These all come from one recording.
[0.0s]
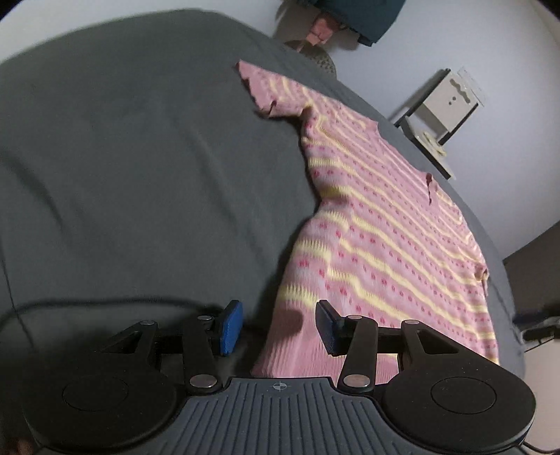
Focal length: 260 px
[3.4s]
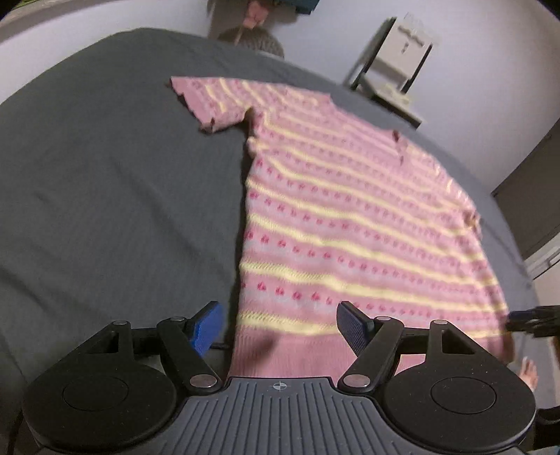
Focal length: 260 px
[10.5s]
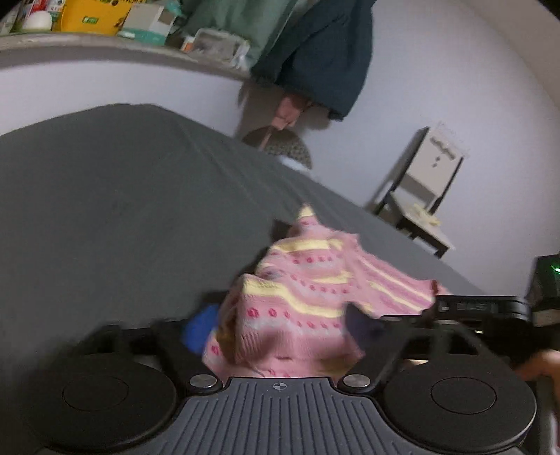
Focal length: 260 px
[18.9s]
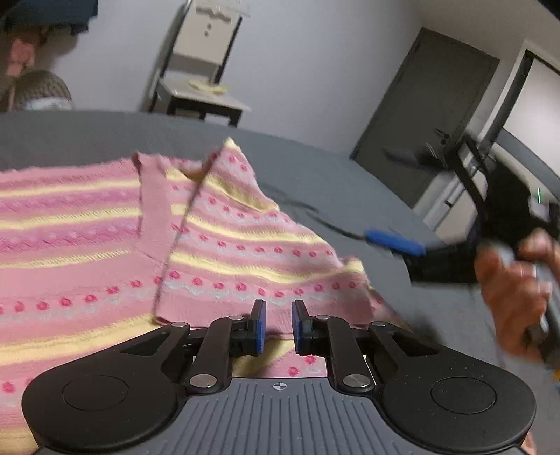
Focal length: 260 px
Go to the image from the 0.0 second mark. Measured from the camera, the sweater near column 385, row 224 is 318 mm away.
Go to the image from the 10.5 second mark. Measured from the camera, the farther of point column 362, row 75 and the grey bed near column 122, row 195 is point column 362, row 75.
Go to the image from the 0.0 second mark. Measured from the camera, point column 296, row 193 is 269 mm away.
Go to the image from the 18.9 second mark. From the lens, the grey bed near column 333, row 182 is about 478 mm away.
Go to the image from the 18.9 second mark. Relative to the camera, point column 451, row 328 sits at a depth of 278 mm.
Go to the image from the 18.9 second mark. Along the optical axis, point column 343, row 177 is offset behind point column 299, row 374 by 413 mm.
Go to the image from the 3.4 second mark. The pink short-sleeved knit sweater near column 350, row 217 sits 299 mm from the camera.
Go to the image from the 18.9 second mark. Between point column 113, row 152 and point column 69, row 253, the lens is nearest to point column 69, row 253.
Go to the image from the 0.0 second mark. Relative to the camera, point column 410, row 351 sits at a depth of 74 mm.
